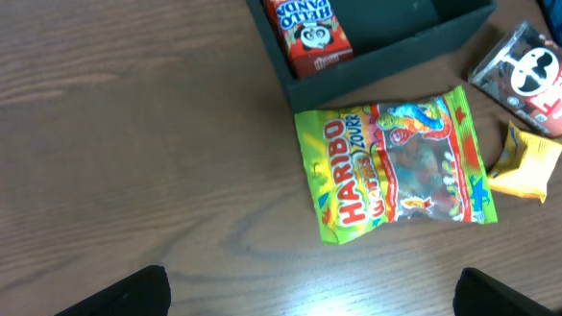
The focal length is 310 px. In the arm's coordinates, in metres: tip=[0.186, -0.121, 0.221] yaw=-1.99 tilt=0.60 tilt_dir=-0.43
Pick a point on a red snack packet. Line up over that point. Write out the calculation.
Red snack packet: pixel (317, 44)
Spot straight below the gripper: (307, 237)
Gap right in the picture ≈ 0.008 m
Gap up in the picture ≈ 0.181 m
Picture right, in the arm's axes = (cos(yaw), sin(yaw)) = (cos(-1.99), sin(-1.99)) = (-0.407, -0.913)
Picture up, in the arm's axes = (-sin(yaw), cos(yaw)) = (0.913, -0.407)
Move = gap right · picture right + gap up · picture up = 0.008 · (-0.407, -0.913) + 0.181 · (0.913, -0.407) = (0.162, -0.081) m
New position = tip + move = (0.186, -0.121) + (0.162, -0.081) = (0.348, -0.202) m
Length of the move = √(0.162² + (-0.081)²) = 0.181 m
Lined up before moving (within 0.02 m)? 0.181 ≥ 0.02, so no
